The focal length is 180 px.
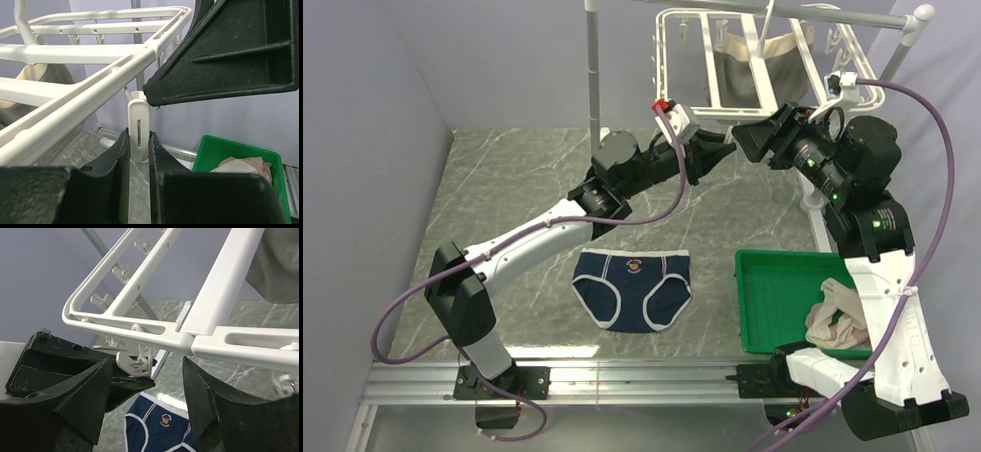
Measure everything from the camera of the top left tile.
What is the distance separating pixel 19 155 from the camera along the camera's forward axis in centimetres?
7.1

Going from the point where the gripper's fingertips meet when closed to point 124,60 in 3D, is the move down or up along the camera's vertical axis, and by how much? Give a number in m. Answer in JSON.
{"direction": "up", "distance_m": 0.057}

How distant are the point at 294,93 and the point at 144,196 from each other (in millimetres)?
510

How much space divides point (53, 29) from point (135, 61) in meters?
0.24

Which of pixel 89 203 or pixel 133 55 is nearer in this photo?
pixel 89 203

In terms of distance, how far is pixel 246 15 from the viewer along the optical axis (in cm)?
9.8

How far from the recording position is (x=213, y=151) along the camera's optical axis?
0.67m

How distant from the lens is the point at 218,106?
1.945 ft

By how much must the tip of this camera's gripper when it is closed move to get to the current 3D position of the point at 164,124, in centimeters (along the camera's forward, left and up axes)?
(57.0, -6.8, -2.8)

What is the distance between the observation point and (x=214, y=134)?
655 millimetres

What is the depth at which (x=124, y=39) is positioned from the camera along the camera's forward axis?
0.60m

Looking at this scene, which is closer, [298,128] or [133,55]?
[133,55]

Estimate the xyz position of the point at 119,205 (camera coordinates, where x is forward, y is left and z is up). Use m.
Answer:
(0.078, 0.013, -0.040)

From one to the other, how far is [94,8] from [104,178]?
64.8 cm

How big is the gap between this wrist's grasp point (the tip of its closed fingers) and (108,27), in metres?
0.20

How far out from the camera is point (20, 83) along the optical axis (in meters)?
0.12

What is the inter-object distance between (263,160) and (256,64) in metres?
0.63

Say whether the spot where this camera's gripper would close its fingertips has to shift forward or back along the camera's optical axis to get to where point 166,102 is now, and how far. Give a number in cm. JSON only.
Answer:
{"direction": "back", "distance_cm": 4.1}

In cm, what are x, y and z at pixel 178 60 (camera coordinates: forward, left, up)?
(10.5, -1.7, 3.0)

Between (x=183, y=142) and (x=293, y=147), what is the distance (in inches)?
13.93

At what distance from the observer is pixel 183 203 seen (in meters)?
0.03

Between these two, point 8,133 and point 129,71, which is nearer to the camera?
point 8,133

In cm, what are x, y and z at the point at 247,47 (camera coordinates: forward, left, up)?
(10.0, -5.5, 3.6)

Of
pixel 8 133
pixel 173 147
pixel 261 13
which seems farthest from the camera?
pixel 173 147

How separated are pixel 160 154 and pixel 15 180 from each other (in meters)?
0.07

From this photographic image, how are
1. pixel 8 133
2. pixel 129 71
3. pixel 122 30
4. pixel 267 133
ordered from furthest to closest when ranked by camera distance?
pixel 267 133 > pixel 122 30 > pixel 129 71 > pixel 8 133

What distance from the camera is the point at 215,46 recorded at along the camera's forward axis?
102 mm
